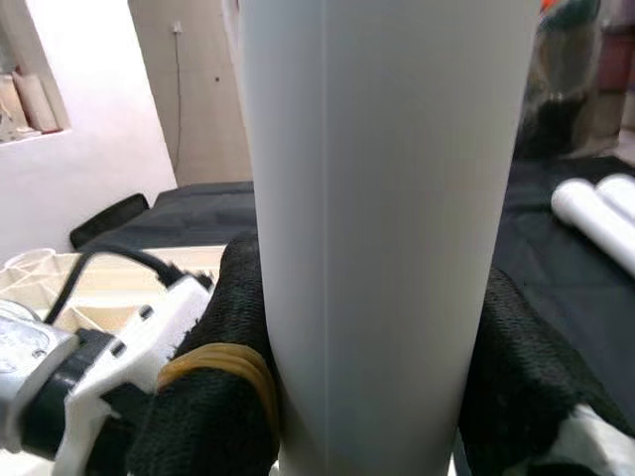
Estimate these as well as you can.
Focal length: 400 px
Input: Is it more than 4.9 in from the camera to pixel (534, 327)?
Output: No
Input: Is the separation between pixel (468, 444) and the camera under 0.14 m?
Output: Yes
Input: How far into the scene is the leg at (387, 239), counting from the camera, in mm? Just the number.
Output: 57
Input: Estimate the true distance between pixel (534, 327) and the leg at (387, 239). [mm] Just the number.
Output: 27
